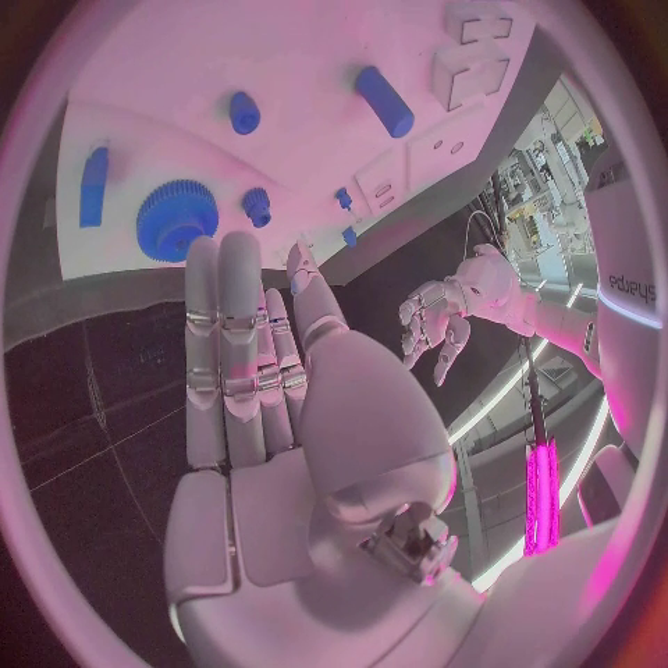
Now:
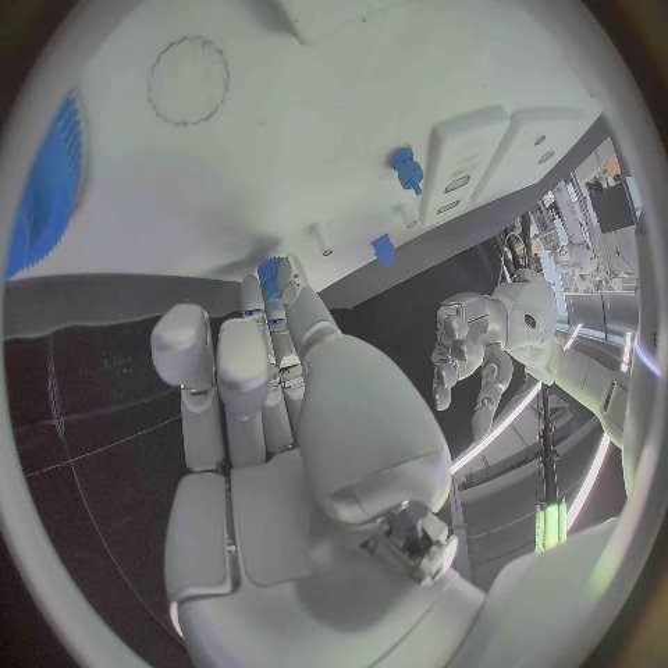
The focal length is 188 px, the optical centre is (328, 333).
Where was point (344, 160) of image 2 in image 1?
[311, 204]
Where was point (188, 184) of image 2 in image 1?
[248, 227]
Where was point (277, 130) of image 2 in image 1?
[282, 203]
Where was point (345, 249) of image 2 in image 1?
[324, 241]
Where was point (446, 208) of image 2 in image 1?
[385, 203]
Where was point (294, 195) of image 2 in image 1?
[290, 222]
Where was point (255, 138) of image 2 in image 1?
[274, 208]
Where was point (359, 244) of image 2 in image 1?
[333, 235]
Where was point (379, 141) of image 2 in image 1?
[325, 192]
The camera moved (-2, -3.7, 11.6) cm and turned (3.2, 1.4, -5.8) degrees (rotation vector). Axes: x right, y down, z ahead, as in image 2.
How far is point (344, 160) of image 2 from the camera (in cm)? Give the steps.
Same point in image 1: (311, 204)
Lens distortion: too large to triangulate
Depth by eye ~ 7.8 cm
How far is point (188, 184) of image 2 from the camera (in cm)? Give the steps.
Same point in image 1: (248, 227)
Lens distortion: too large to triangulate
Depth by eye ~ 5.2 cm
